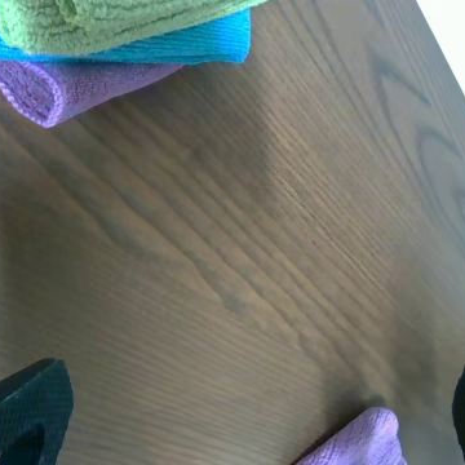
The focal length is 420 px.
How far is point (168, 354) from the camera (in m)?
0.246
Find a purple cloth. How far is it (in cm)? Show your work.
Position in the image: (51, 91)
Endpoints: (57, 123), (59, 64)
Span in pixels = sqrt((59 - 57)**2 + (123 - 64)**2) = 59 px
True span ~ 2.3 cm
Depth = focal length * true span / span in pixels = 420 * 2.3 / 59 = 16.4 cm
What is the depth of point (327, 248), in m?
0.336
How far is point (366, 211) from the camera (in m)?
0.367
